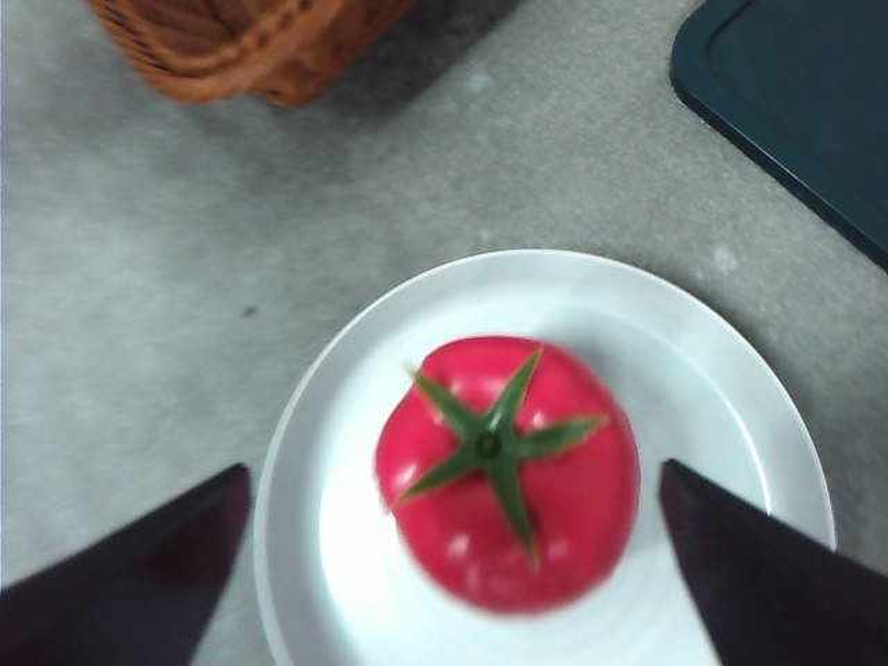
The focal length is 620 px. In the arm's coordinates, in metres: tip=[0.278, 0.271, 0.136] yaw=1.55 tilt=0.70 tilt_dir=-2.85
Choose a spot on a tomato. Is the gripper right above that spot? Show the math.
Tomato: pixel (507, 471)
Spot straight below the gripper: (494, 489)
Offset right in the image ≈ 0.003 m
Offset up in the image ≈ 0.005 m
Image right, in the arm's axes = (cos(yaw), sin(yaw)) = (cos(1.55), sin(1.55)) = (0.021, 1.000)
Image up, in the arm's axes = (-sin(yaw), cos(yaw)) = (-1.000, 0.021)
Move = offset right · image right + offset up · image up = 0.003 · (0.021, 1.000) + 0.005 · (-1.000, 0.021) = (-0.005, 0.003) m
Goal = tip + move = (0.278, 0.271) + (-0.005, 0.003) = (0.273, 0.274) m
Distance to move = √((-0.005)² + 0.003²) = 0.006 m
Lined up (within 0.02 m)? 0.006 < 0.02, so yes
